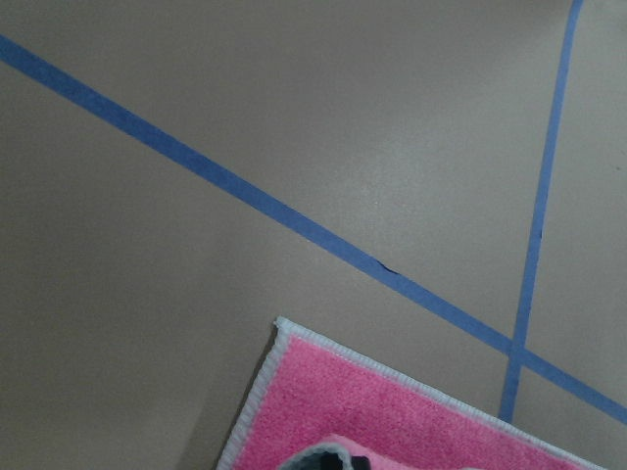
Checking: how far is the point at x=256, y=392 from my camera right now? roughly 0.196m
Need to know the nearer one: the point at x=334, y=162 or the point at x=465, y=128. the point at x=334, y=162
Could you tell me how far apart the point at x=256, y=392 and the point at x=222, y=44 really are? roughly 0.171m
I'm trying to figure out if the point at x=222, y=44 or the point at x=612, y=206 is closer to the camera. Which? the point at x=222, y=44
